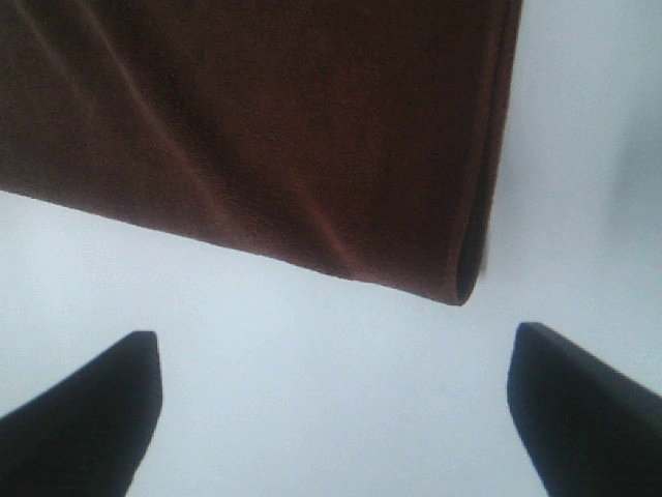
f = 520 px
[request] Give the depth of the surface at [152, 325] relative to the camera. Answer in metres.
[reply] 0.287
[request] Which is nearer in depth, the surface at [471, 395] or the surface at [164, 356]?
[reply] surface at [471, 395]
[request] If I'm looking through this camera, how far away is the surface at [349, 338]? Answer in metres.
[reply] 0.238
